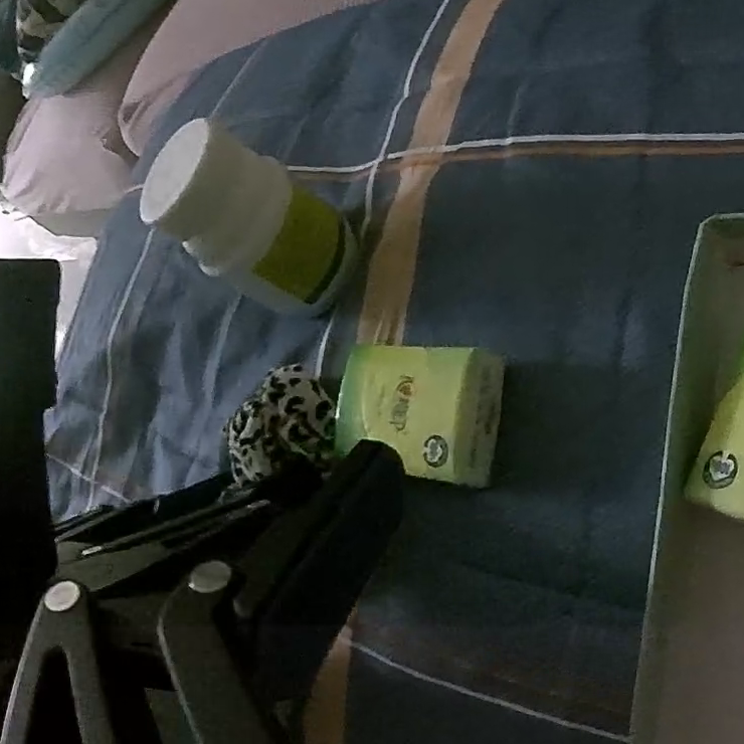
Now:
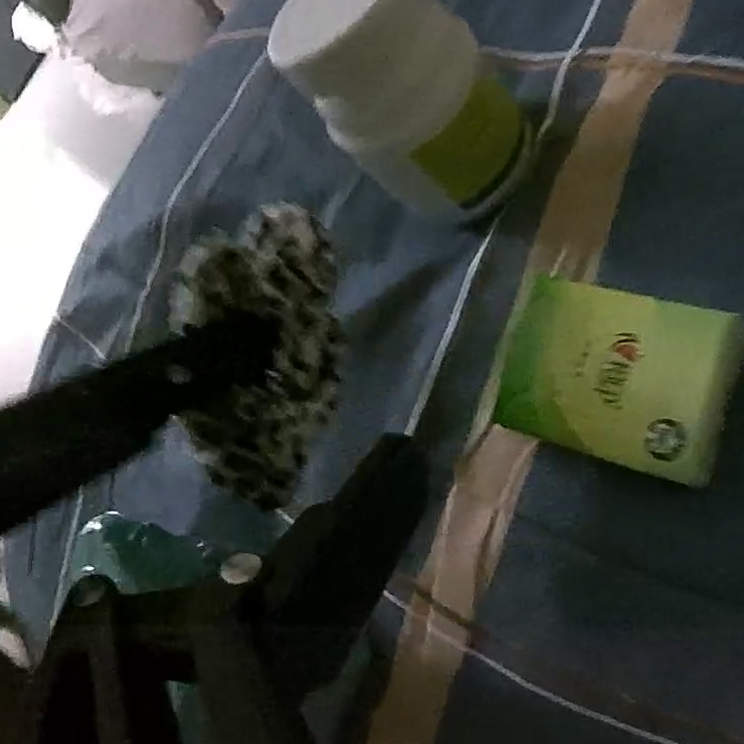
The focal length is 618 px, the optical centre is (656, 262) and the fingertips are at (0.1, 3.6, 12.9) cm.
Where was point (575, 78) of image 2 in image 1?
[381, 181]
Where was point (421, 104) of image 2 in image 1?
[250, 234]
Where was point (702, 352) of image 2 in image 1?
[454, 381]
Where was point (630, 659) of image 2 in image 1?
[458, 632]
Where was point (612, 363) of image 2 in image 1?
[398, 400]
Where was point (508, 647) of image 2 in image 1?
[377, 636]
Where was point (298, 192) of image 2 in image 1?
[202, 311]
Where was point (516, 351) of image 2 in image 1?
[345, 403]
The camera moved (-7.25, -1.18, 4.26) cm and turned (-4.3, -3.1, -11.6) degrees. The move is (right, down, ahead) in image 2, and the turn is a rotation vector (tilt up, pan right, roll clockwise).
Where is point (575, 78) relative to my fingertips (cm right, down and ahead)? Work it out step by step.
In image 1: (381, 181)
Lens distortion: too large to triangulate
Depth ≈ 23.4 cm
Right of the camera ≈ -3.2 cm
Down from the camera ≈ -7.2 cm
From the fingertips = (right, down, depth) − fingertips = (-3.2, -7.2, 23.4) − (0.1, 3.6, 12.9) = (-3.3, -10.8, 10.5) cm
If I closed now, would that point be between the fingertips? no
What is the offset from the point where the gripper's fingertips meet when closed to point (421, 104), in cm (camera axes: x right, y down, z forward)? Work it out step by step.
In image 1: (250, 234)
Lens distortion: too large to triangulate
Depth ≈ 16.7 cm
Right of the camera ≈ -6.9 cm
Down from the camera ≈ -4.6 cm
From the fingertips = (right, down, depth) − fingertips = (-6.9, -4.6, 16.7) − (0.1, 3.6, 12.9) = (-7.0, -8.2, 3.8) cm
If I closed now, would that point be between the fingertips? no
